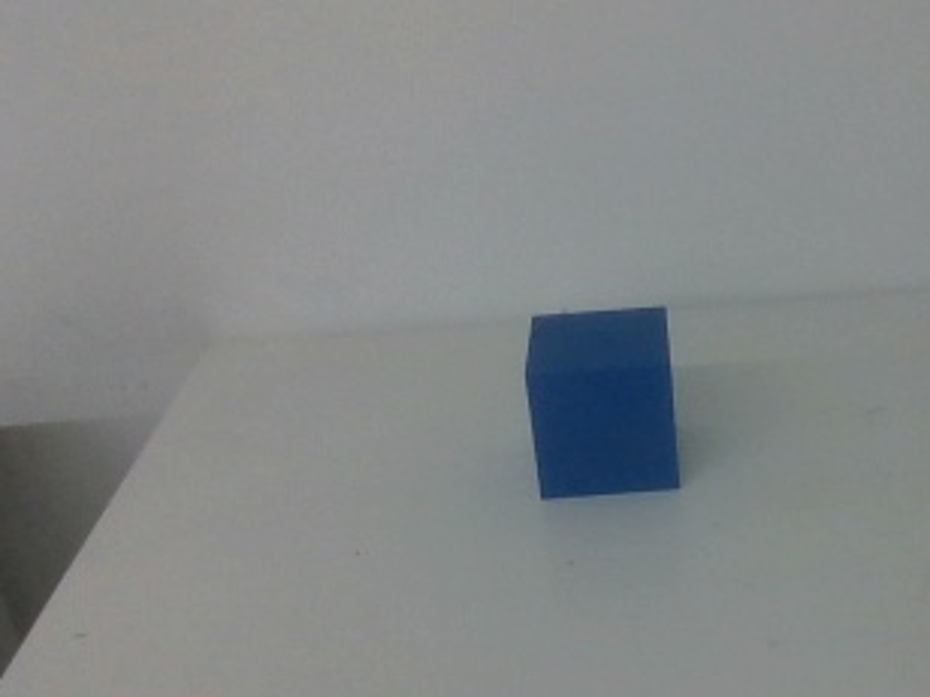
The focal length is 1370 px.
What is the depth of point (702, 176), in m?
0.609
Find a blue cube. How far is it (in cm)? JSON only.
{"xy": [605, 402], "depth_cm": 47.1}
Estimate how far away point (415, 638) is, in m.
0.426
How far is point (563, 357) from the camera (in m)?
0.478
